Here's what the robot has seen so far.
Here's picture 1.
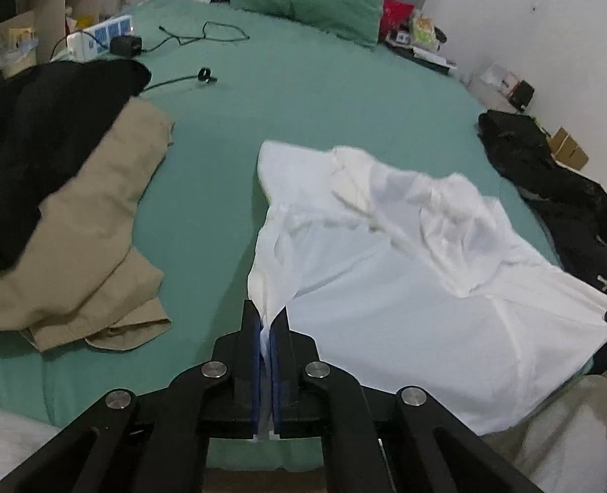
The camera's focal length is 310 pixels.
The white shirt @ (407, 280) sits 32 cm from the camera.
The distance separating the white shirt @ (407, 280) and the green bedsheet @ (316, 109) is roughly 37 cm.
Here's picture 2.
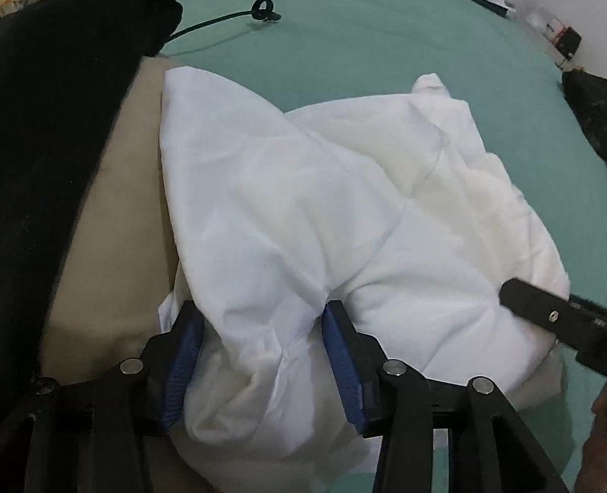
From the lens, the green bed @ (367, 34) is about 32 cm away.
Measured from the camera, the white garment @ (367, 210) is 13 cm away.
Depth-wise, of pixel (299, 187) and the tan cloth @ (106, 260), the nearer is the tan cloth @ (106, 260).
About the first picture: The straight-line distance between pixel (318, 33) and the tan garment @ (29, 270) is 118 cm.
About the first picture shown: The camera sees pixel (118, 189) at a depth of 24 cm.
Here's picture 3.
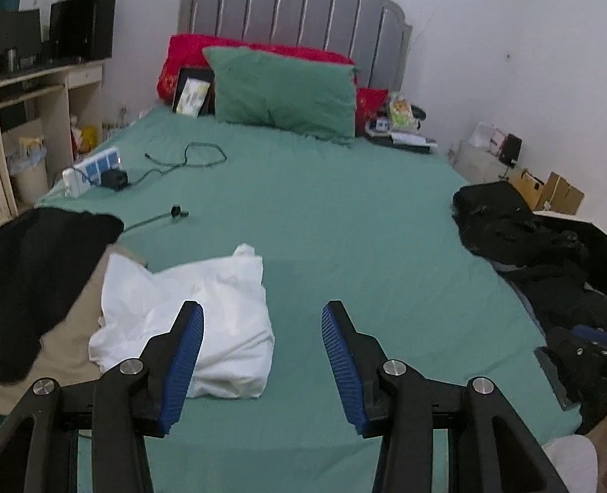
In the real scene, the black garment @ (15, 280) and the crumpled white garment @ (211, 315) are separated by 29 cm, point to point.
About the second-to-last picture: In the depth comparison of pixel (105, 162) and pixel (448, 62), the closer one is pixel (105, 162).
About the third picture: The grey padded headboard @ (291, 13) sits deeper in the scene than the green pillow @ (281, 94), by 28 cm.
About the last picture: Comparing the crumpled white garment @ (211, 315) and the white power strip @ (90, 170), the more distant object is the white power strip.
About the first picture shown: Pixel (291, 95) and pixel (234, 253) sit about 38 cm from each other.
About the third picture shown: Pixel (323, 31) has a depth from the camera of 154 cm.
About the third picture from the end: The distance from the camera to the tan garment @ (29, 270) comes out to 15 cm.
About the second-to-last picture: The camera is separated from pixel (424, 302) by 13 cm.
